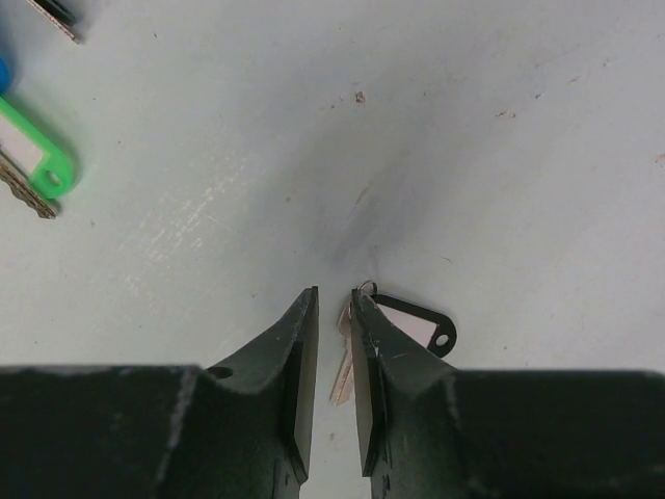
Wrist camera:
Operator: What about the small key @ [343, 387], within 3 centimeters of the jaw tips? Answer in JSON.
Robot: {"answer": false}
